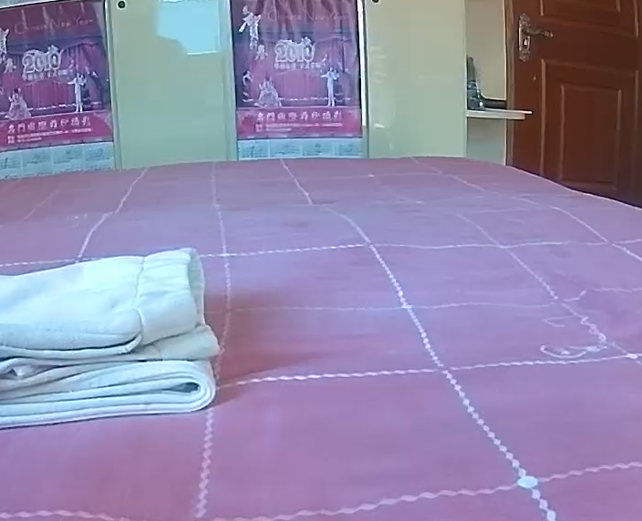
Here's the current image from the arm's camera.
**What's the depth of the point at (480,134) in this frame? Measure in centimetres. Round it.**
The point at (480,134) sits about 251 centimetres away.

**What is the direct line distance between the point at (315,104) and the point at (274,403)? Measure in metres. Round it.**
~1.79 metres

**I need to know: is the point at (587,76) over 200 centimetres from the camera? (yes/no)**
Yes

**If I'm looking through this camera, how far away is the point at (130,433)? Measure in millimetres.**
The camera is 347 millimetres from the point at (130,433).

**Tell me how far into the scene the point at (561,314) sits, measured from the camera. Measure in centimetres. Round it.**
Its depth is about 55 centimetres.

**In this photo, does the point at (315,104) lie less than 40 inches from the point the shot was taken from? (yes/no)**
No

